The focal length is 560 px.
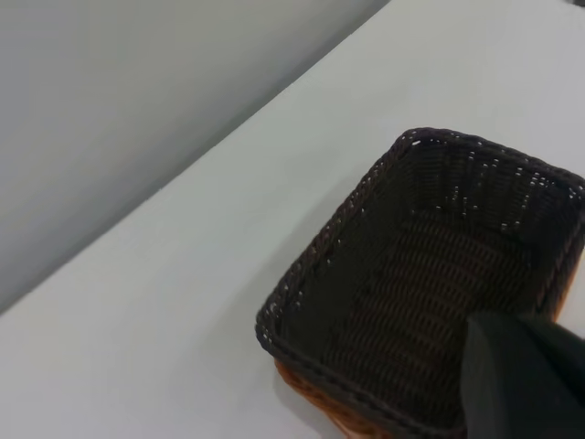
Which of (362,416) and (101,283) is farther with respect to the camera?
(101,283)

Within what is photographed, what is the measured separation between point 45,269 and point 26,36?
12.41 inches

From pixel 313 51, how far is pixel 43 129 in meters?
0.442

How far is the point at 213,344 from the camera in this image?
60.2 cm

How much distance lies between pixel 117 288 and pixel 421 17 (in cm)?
57.4

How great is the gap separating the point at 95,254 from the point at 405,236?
1.243 feet

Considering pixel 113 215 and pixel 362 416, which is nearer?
pixel 362 416

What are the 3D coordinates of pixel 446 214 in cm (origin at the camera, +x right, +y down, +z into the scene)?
(16.0, -1.2, 61.0)

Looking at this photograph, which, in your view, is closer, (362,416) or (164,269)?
(362,416)

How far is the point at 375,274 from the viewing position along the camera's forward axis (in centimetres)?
57.7

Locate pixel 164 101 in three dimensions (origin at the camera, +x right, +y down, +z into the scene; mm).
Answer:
(-176, -162, 736)

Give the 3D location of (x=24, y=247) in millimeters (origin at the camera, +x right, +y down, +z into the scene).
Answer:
(-342, 28, 704)

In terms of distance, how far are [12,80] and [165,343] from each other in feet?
1.031

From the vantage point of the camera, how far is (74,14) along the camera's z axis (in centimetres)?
57.9

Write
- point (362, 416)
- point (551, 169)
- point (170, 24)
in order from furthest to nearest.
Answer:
point (170, 24), point (551, 169), point (362, 416)

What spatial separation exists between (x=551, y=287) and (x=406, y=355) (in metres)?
0.145

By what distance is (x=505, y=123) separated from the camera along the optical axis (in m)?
0.697

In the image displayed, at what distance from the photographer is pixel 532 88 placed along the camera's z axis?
72.1cm

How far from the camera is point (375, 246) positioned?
0.582 m

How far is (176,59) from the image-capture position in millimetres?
713

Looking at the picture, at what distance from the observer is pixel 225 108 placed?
823 mm

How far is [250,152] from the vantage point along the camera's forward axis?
0.746 metres

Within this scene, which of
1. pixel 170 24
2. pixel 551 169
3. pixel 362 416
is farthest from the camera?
pixel 170 24
